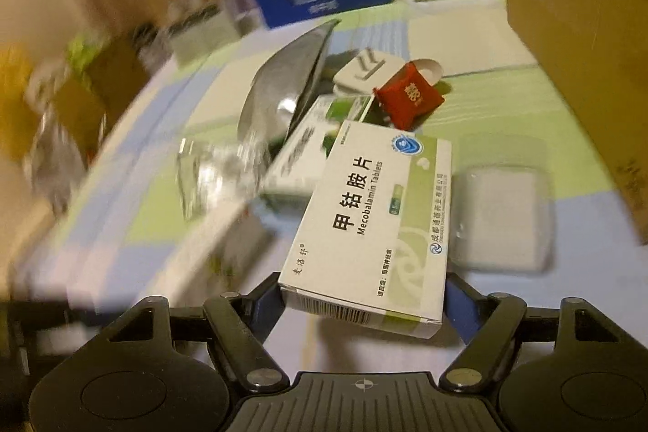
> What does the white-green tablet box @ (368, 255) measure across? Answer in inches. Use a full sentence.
The breadth of the white-green tablet box @ (368, 255) is about 2.3 inches.
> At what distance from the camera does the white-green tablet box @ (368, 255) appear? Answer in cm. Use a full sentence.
The camera sees the white-green tablet box @ (368, 255) at a depth of 12.8 centimetres.
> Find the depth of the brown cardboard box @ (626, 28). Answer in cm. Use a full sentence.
The brown cardboard box @ (626, 28) is at a depth of 12.7 centimetres.
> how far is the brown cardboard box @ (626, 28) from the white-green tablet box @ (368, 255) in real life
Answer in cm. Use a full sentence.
In the real scene, the white-green tablet box @ (368, 255) and the brown cardboard box @ (626, 28) are separated by 18.1 centimetres, point to point.
